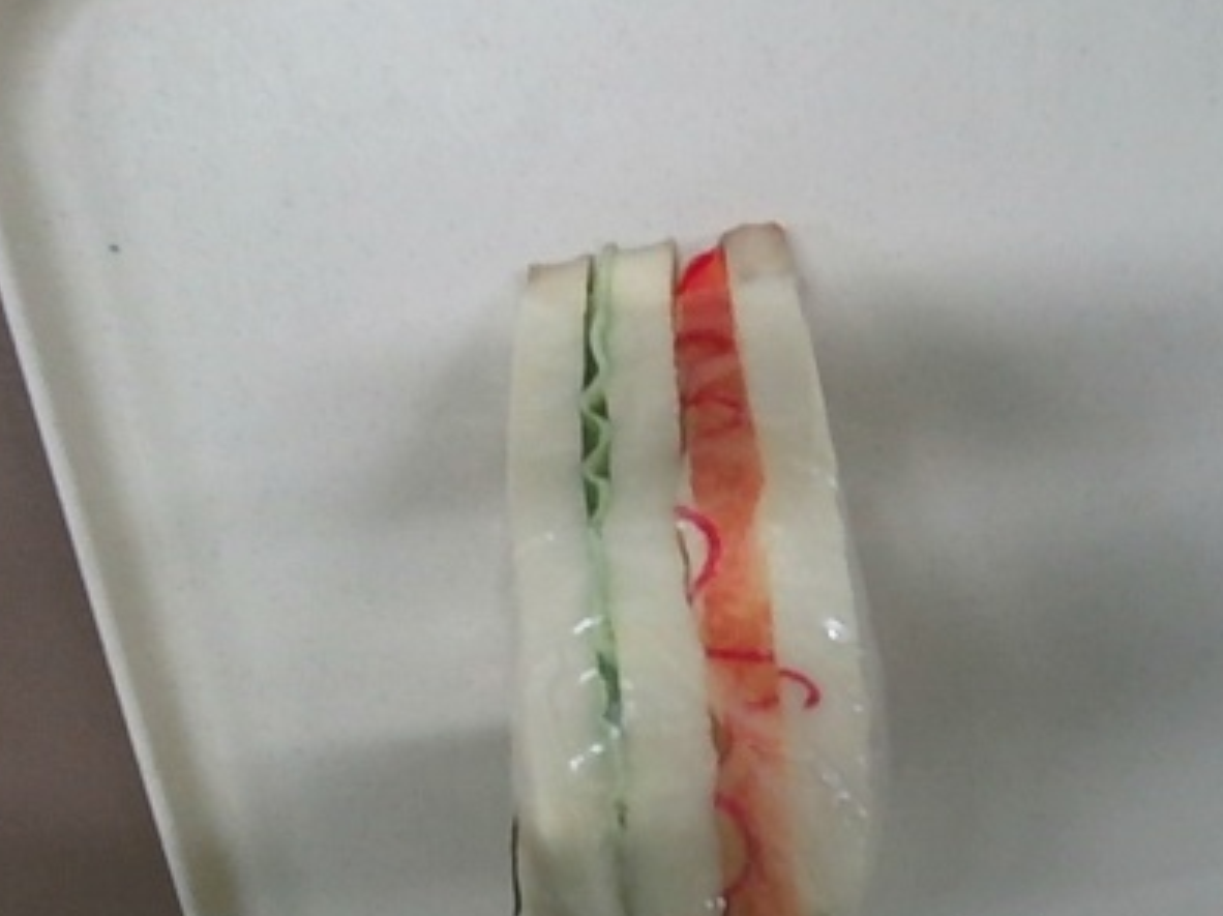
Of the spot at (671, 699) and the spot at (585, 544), the spot at (585, 544) is lower.
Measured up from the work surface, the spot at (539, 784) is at 3.1 in.
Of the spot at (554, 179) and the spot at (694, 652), the spot at (694, 652) is higher.
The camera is 8.8 in above the work surface.
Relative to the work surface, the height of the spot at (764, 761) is 3.1 in.
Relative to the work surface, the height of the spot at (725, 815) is 3.3 in.
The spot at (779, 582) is 2.3 in above the work surface.
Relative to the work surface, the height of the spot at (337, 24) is 0.0 in.
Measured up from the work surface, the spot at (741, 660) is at 2.7 in.
